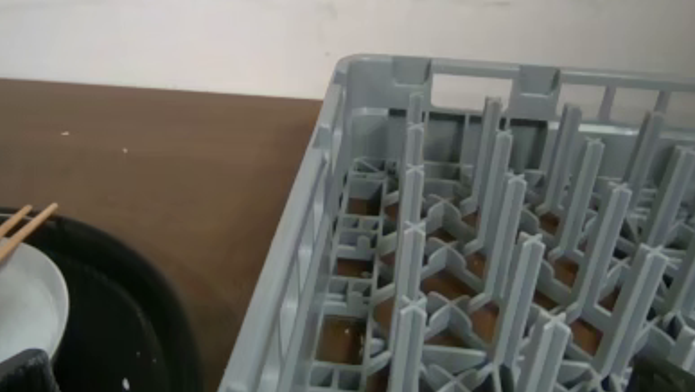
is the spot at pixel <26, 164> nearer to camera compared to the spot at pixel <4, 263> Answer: No.
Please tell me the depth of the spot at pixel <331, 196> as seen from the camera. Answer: I'd estimate 355 millimeters.
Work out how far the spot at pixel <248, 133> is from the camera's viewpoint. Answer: The depth is 558 millimeters.
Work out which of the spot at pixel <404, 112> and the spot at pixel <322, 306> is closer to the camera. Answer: The spot at pixel <322, 306> is closer.
